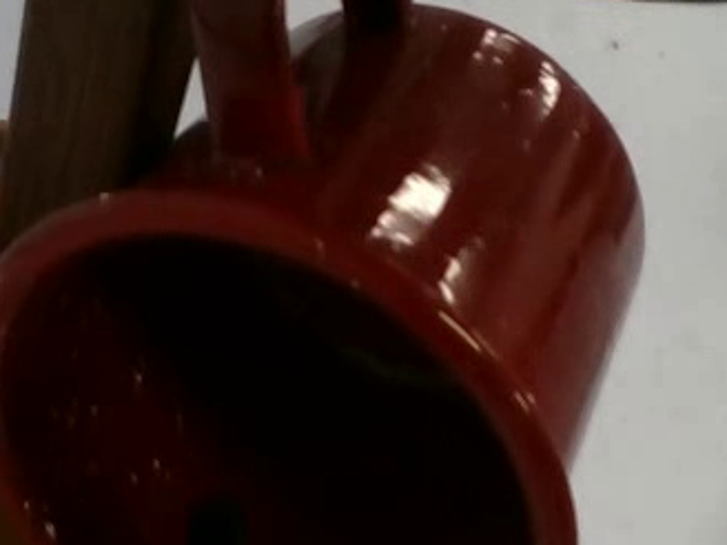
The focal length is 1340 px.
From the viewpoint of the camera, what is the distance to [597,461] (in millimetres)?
340

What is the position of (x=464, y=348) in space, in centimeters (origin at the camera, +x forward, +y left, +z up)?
(17.6, -1.3, -1.0)

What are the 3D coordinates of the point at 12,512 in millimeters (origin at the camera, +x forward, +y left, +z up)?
(229, 61, -42)

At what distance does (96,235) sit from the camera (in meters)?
0.189

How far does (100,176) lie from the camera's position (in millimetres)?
229

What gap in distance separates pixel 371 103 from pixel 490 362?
0.053m

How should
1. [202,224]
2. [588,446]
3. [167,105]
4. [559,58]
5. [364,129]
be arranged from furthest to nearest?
1. [559,58]
2. [588,446]
3. [167,105]
4. [364,129]
5. [202,224]

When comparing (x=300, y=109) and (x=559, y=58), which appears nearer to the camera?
(x=300, y=109)

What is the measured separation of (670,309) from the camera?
0.387 meters

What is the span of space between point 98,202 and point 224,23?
31 millimetres

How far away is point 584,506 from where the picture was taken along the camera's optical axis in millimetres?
329

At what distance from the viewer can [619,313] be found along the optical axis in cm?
23.5

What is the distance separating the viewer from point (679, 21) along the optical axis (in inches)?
19.36

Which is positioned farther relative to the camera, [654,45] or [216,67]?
[654,45]

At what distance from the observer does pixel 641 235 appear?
24.9 cm

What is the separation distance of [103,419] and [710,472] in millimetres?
175

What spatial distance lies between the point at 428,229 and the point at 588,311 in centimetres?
3.8

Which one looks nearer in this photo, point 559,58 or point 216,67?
point 216,67

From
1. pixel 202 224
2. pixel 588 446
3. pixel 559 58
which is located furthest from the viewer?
pixel 559 58

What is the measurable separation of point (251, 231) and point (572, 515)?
0.190 ft

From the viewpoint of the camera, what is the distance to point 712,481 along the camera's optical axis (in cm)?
34.7

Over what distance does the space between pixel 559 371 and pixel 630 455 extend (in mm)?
160

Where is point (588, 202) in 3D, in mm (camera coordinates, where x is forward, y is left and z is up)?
(223, -37, 11)
